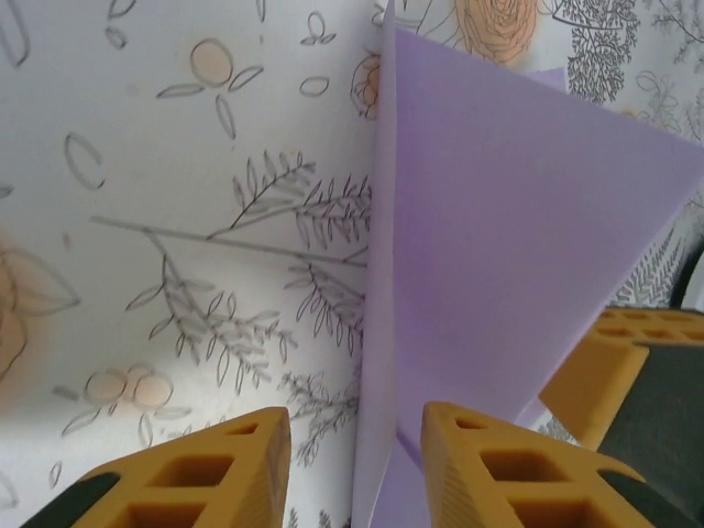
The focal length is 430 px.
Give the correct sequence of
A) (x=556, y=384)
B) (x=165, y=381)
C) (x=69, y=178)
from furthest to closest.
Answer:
1. (x=556, y=384)
2. (x=165, y=381)
3. (x=69, y=178)

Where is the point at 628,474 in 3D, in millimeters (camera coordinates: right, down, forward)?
(40, 30, 61)

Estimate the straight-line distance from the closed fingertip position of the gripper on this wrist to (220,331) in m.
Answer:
0.042

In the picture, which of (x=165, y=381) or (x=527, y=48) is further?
(x=527, y=48)

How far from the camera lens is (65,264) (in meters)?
0.088

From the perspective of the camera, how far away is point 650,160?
0.247 feet

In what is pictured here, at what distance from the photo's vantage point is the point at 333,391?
13.7cm

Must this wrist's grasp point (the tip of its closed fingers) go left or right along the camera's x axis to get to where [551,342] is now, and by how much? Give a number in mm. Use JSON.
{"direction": "right", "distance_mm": 42}

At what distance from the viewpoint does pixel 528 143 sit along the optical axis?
89 mm

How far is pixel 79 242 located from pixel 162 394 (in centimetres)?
4.1

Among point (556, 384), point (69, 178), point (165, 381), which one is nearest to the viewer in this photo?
point (69, 178)

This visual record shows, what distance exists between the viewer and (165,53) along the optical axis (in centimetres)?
8.9

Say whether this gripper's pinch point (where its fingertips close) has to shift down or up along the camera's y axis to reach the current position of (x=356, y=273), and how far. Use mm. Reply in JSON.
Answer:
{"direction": "up", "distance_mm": 32}

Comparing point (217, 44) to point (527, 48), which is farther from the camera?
point (527, 48)

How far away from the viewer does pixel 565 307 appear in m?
0.089

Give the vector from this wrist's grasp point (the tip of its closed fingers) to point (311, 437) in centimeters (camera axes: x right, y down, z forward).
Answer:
(-1.3, 2.0, 4.3)

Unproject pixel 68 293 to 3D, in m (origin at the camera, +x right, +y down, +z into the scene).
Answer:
(-0.058, 0.006, 0.089)

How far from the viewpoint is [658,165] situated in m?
0.075

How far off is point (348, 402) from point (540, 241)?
82 millimetres

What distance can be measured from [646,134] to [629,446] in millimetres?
93

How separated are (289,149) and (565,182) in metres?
0.064

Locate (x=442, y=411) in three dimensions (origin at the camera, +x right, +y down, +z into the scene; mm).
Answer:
(19, 29, 84)

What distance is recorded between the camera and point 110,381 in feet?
0.322

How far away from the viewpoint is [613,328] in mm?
136

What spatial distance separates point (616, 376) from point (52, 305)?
5.60 inches

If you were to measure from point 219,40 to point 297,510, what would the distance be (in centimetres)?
13.8

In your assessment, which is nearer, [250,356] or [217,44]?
[217,44]
